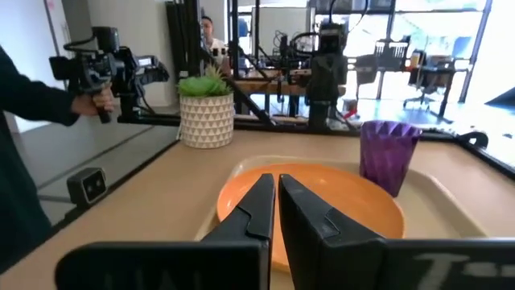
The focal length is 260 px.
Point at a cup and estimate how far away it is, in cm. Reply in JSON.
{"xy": [389, 157], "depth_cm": 41.1}
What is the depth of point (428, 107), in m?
3.874
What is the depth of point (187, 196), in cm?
45.2
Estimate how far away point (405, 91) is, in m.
3.921
